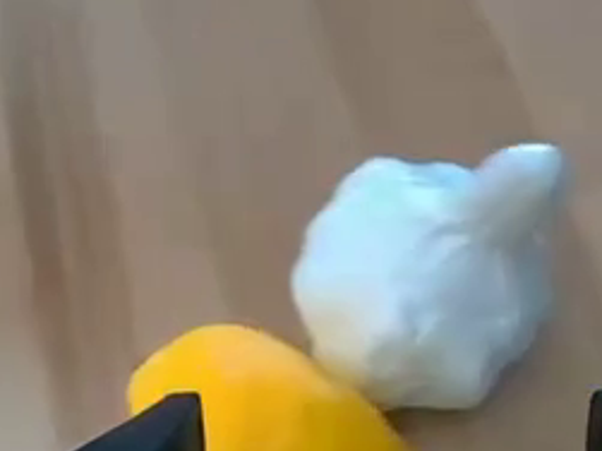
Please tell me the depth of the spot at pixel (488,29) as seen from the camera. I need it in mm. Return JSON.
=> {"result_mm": 233}
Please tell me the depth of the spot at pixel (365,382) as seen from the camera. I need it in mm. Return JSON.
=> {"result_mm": 157}
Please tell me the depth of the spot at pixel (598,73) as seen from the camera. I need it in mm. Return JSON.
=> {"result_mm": 224}
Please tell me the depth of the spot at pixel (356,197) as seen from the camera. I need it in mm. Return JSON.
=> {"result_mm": 169}
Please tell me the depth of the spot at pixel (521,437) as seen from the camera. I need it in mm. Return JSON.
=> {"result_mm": 175}
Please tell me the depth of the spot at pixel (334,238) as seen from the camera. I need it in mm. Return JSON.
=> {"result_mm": 166}
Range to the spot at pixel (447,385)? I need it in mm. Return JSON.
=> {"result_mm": 156}
